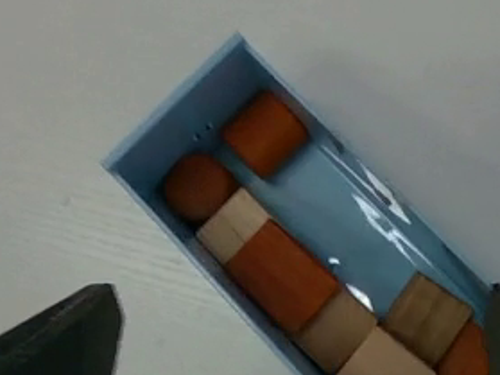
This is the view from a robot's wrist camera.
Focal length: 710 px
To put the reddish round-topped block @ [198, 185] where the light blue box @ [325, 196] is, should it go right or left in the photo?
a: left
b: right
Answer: b
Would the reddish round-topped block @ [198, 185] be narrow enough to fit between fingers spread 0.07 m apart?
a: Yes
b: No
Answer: a
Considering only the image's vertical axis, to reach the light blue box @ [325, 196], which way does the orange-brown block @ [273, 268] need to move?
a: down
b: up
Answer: b
